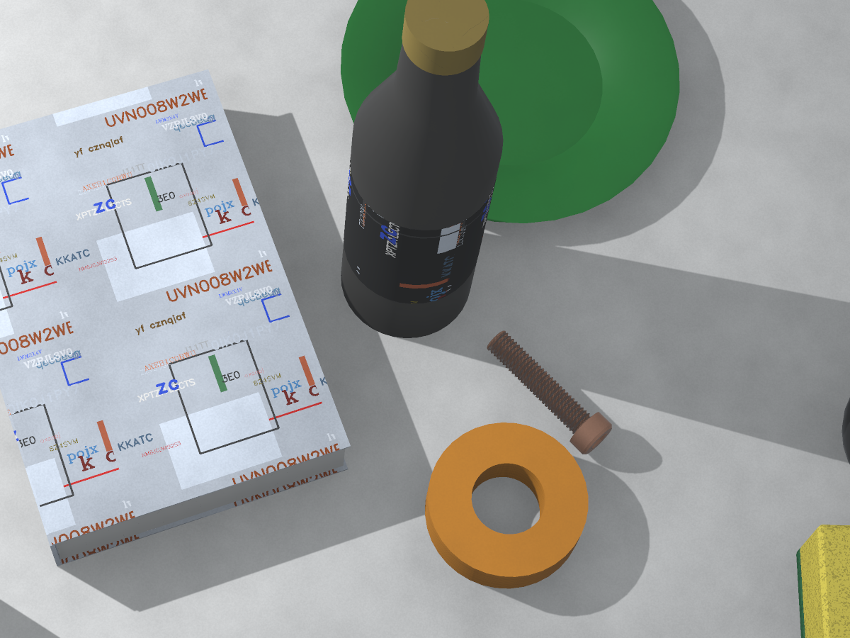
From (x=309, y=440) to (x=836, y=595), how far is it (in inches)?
9.09

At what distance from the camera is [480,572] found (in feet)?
2.830

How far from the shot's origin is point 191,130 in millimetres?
917

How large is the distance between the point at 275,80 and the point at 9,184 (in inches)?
5.57

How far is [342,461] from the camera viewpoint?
2.912 ft

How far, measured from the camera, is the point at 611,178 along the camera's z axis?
0.943m

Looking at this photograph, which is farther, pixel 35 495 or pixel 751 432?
pixel 751 432

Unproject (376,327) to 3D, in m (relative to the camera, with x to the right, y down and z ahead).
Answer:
(-0.022, 0.004, 0.916)

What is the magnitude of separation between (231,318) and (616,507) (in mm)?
189

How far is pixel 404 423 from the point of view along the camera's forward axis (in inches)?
35.59

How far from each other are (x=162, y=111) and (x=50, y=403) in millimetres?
147

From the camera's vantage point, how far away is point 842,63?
3.255 ft

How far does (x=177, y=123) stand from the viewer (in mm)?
918

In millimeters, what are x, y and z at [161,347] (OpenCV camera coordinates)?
(-114, 12, 876)

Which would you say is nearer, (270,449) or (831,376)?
(270,449)

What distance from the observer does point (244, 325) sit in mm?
883
